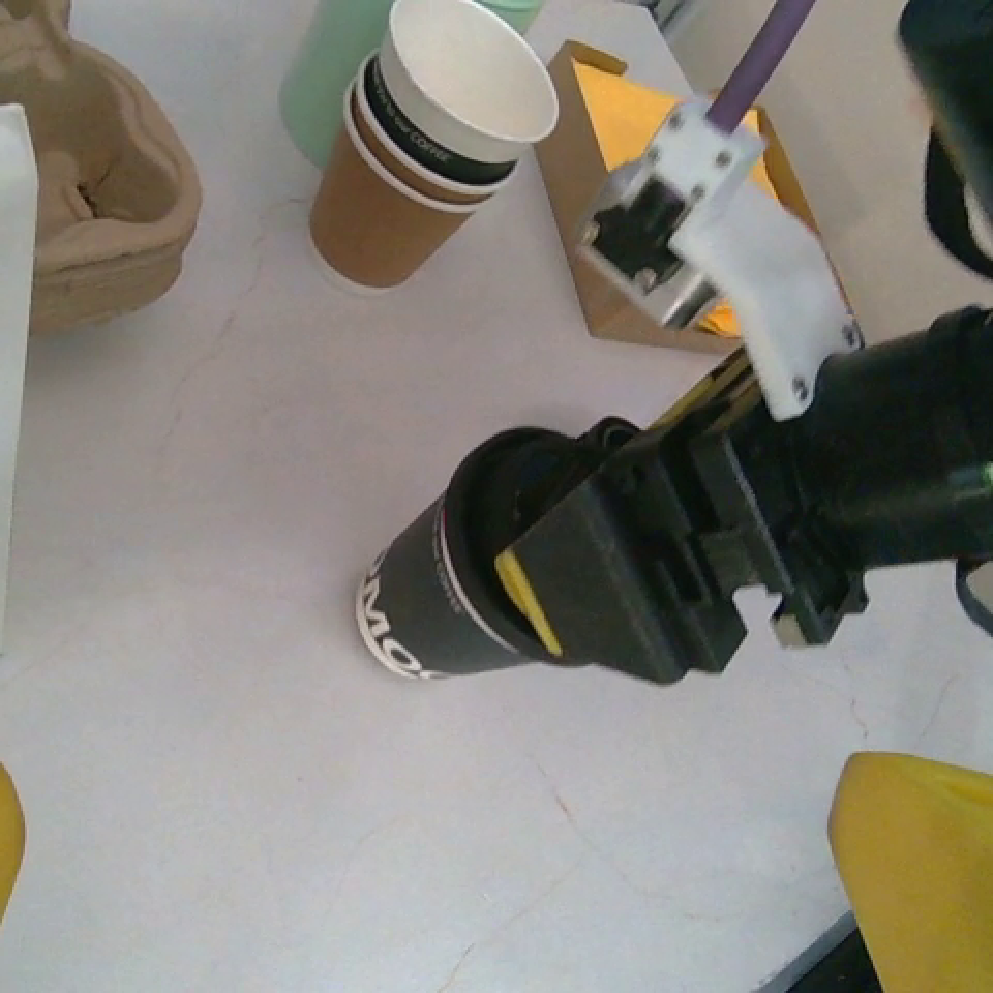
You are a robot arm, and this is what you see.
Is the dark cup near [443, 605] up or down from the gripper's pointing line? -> down
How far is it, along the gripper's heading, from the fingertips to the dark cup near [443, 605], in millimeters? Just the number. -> 173
